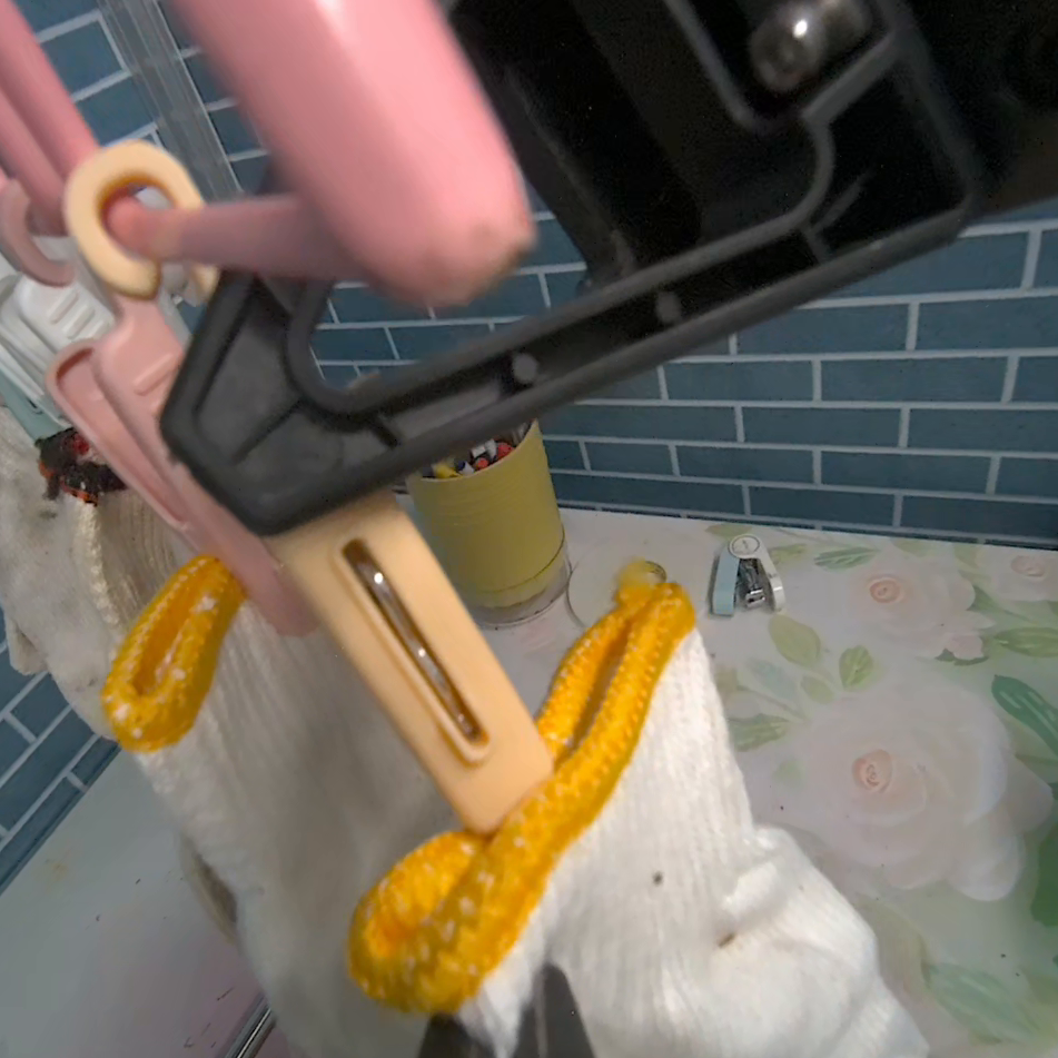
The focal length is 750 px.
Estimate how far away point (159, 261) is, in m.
0.071
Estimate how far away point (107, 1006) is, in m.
0.495
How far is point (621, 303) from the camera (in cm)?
7.4
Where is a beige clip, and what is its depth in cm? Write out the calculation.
Pixel: (361, 565)
Opposite edges: (373, 691), (473, 623)
Size in the image = √((473 − 373)² + (691 − 623)²) = 121 px
Real size ≈ 1.3 cm
Depth = focal length × real size ÷ size in the image = 750 × 1.3 ÷ 121 = 8.1 cm
